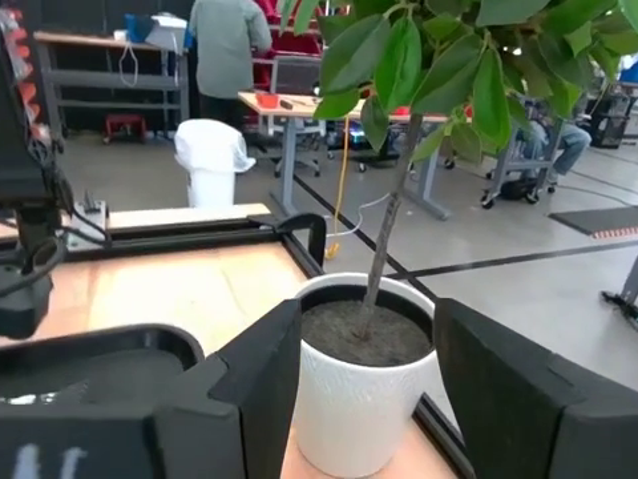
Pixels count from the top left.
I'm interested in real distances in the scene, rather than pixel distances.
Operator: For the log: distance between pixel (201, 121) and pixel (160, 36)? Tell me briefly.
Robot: Around 1.631 meters.
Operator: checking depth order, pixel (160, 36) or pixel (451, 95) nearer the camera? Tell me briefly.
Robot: Pixel (451, 95).
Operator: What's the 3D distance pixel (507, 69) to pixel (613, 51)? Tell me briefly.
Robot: They're about 0.054 meters apart.
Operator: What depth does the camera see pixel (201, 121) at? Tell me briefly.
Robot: Depth: 2.706 meters.
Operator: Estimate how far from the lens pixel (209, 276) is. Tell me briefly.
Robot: Somewhere near 0.626 meters.
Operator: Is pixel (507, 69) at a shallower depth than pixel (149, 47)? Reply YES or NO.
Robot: YES
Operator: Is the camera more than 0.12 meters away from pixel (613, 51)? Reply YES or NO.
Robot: YES
